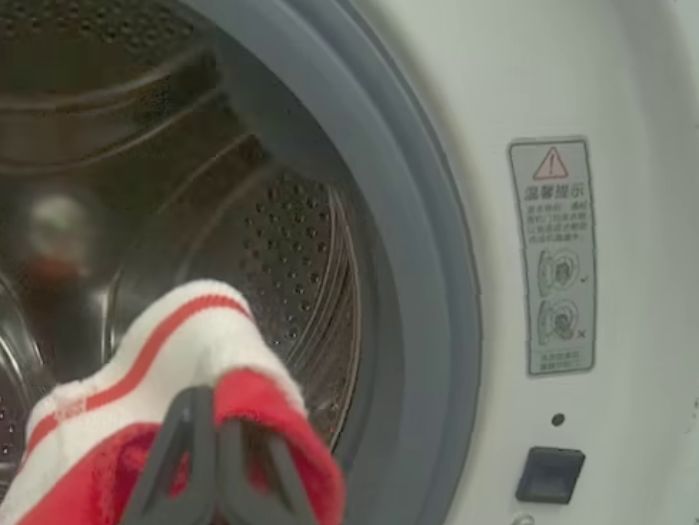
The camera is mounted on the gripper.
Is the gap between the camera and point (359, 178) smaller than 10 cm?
no
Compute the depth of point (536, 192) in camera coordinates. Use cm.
21.8 cm
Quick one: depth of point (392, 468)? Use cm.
23.6 cm
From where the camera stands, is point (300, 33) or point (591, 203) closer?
point (300, 33)
